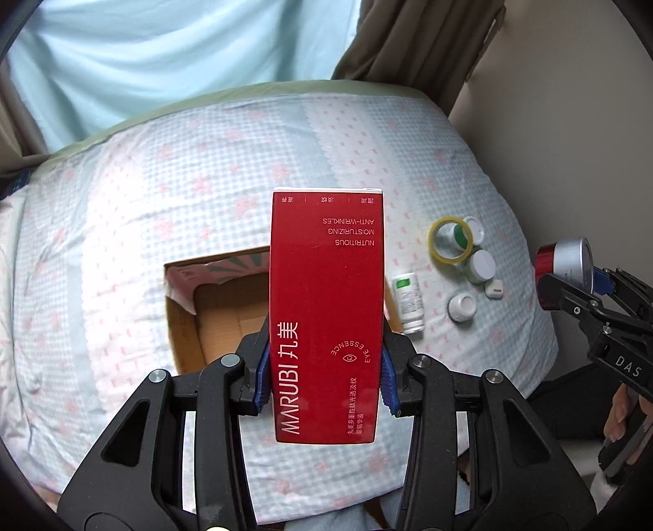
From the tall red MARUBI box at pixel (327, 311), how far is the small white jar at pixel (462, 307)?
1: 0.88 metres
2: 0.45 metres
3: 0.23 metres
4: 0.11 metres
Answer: 2
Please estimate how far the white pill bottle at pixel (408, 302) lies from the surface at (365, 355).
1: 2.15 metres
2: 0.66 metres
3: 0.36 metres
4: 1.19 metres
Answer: 3
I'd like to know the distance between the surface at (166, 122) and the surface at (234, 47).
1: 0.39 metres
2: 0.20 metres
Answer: 1
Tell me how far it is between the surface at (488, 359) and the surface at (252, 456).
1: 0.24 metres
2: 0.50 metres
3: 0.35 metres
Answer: 2
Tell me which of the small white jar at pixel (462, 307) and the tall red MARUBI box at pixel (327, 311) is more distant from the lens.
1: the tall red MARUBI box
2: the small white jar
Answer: 2
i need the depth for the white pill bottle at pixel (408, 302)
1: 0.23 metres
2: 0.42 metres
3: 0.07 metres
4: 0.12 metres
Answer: 2
